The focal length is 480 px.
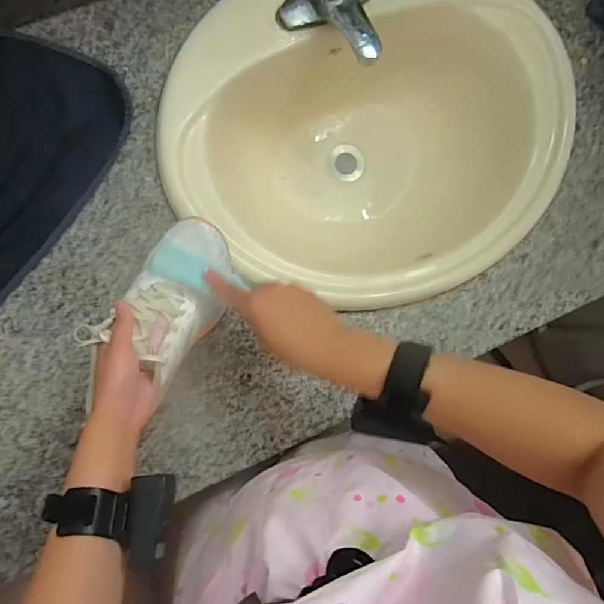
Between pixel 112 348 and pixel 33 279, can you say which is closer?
pixel 112 348

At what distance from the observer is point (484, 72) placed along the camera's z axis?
65.9cm

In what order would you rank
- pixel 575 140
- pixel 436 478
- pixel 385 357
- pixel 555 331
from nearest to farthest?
pixel 385 357 → pixel 436 478 → pixel 575 140 → pixel 555 331

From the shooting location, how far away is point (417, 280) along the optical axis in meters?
0.615

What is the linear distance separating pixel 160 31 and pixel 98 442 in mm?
490

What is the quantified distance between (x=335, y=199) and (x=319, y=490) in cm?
47.6

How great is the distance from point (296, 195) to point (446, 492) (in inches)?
18.62

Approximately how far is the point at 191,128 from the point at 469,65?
1.260 ft

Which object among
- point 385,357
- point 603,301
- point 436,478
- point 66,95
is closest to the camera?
point 385,357

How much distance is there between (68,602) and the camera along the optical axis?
33.4 centimetres

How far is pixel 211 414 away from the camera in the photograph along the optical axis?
562 mm

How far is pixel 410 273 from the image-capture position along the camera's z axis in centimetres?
61.8

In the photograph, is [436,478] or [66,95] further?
[66,95]

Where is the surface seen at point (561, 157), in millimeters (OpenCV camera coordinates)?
(325, -183, 630)

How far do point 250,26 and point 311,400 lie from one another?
459mm

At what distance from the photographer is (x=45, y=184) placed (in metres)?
0.546

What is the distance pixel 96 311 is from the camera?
0.550m

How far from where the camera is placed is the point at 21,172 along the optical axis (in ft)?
1.766

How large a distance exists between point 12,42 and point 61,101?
8.8cm

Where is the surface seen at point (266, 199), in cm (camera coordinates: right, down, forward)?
(-5.5, -15.5, 72.8)

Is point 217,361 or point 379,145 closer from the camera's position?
point 217,361

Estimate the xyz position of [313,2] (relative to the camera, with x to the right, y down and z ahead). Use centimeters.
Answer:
(1.2, -35.2, 57.1)

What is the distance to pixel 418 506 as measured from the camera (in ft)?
1.308
